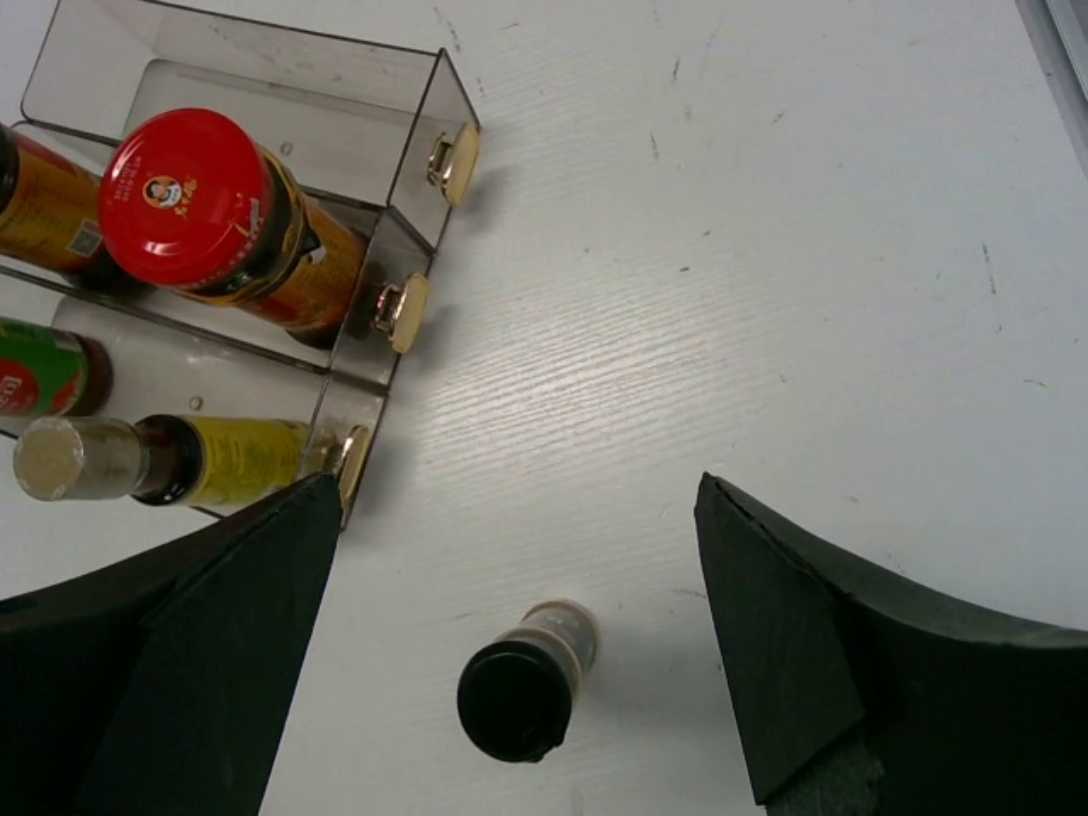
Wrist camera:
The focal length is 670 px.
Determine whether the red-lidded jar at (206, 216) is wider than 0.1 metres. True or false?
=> False
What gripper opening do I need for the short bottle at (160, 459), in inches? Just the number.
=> 1.3
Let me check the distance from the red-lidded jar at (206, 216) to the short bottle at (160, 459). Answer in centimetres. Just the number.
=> 9.0
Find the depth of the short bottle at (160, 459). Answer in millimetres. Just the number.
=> 244
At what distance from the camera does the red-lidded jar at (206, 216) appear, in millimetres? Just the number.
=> 229
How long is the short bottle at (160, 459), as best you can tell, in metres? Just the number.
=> 0.117
